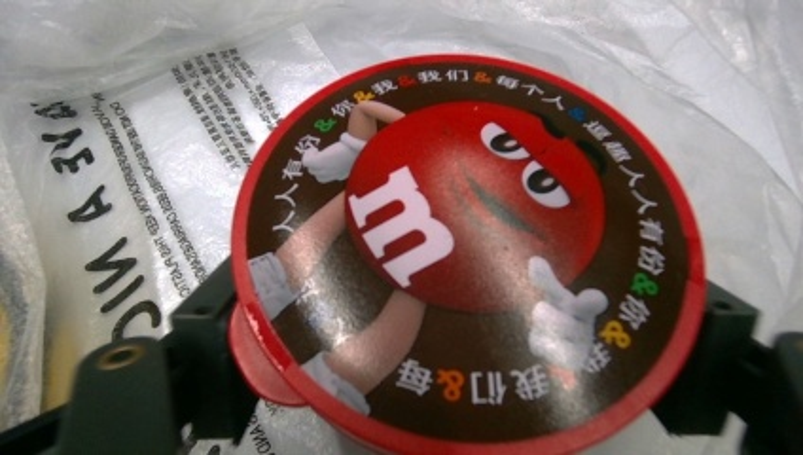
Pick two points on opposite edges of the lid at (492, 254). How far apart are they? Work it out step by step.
Actual size ≈ 5.8 cm
Edge pixels: (233, 254), (701, 254)
Size in pixels = 701 − 233 = 468 px
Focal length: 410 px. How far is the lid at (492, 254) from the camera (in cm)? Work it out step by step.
Depth = focal length × actual size / size in pixels = 410 × 5.8 / 468 = 5.1 cm
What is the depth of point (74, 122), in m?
0.16
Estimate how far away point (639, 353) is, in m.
0.04
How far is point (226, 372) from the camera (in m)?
0.06
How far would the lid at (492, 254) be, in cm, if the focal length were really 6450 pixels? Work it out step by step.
Depth = focal length × actual size / size in pixels = 6450 × 5.8 / 468 = 79.9 cm
